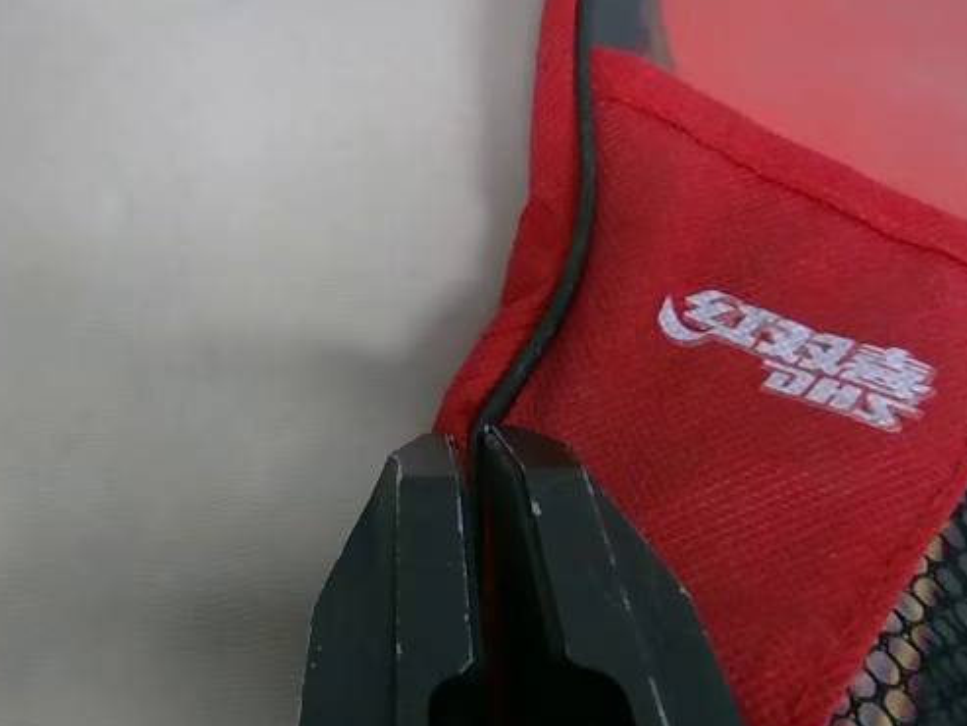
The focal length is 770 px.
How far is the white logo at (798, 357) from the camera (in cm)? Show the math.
Physical size: about 3.8 cm
Opposite edges: (660, 312), (924, 399)
Apparent size = sqrt((924 - 660)^2 + (399 - 312)^2) = 278 px
Depth = focal length * physical size / apparent size = 770 * 3.8 / 278 = 10.5 cm
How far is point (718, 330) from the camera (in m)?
0.106
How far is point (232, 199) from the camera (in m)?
0.120
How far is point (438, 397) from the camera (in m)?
0.117
